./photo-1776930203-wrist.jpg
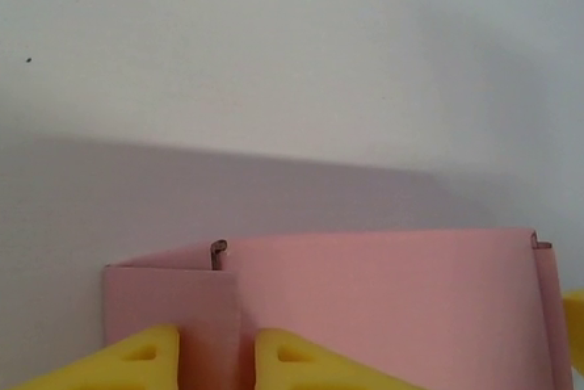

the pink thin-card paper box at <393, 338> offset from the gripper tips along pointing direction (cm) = 2.5
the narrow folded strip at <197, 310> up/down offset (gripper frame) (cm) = up by 0.9
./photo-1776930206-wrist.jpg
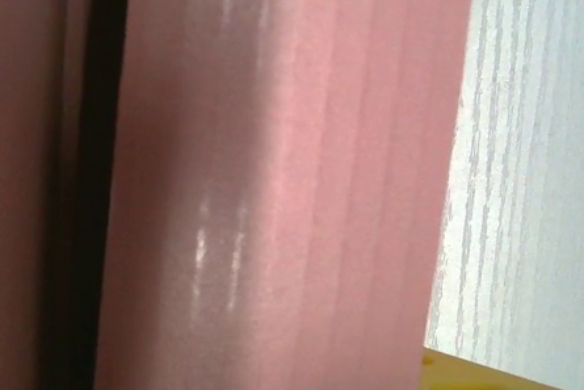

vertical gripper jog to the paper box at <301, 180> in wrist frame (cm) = up by 4.8
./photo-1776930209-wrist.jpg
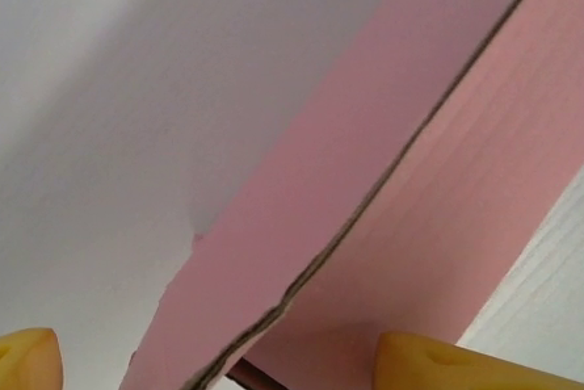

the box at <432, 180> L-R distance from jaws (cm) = right by 3.8
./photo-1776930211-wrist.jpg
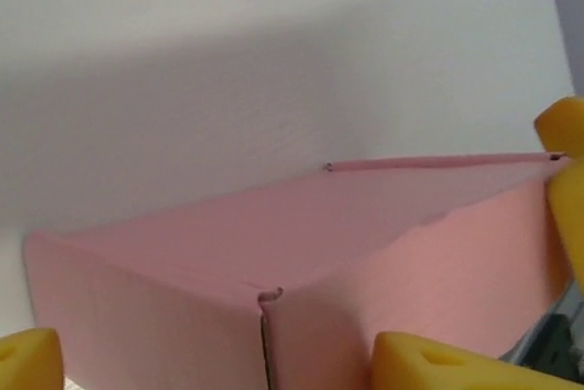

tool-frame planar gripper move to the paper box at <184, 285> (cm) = left by 0.8 and up by 1.0
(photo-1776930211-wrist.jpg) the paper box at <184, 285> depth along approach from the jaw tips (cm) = 0.7
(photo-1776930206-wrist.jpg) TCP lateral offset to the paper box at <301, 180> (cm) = right by 0.7
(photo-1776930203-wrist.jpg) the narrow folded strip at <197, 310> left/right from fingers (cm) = left by 0.5
